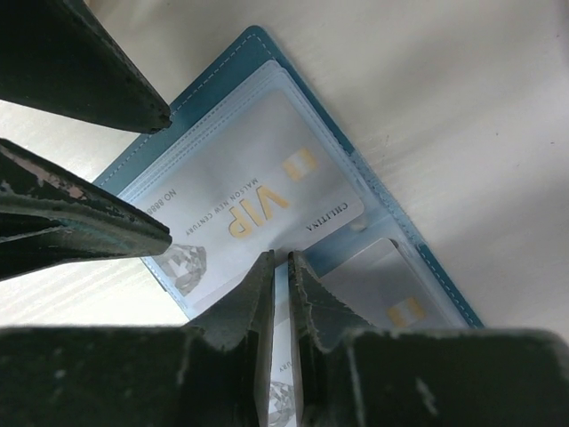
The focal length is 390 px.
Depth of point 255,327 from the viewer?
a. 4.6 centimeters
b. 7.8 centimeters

b

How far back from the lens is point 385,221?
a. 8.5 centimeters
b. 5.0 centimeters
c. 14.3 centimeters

c

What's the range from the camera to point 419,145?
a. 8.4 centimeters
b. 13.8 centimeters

b

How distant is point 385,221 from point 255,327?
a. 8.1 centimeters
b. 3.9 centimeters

a

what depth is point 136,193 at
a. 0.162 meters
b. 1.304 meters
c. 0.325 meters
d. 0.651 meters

a

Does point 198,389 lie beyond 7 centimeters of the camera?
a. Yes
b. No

b

